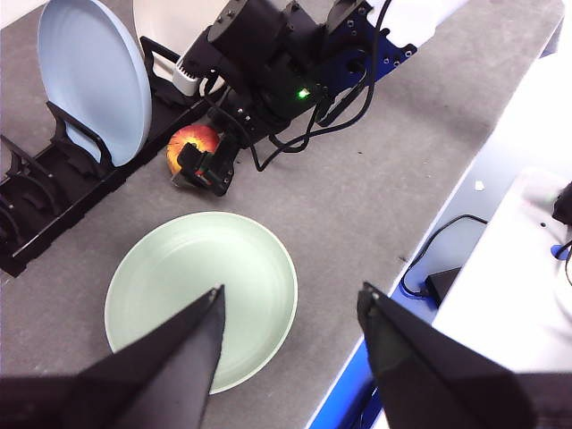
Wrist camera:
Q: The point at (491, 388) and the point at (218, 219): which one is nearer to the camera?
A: Looks like the point at (491, 388).
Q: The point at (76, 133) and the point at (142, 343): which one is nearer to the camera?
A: Looks like the point at (142, 343).
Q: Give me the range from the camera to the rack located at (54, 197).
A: The depth is 19.4 inches.
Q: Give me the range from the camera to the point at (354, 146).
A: Close to 22.0 inches.
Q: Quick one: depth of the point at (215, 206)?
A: It's 20.3 inches away.
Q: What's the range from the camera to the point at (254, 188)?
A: Roughly 20.8 inches.
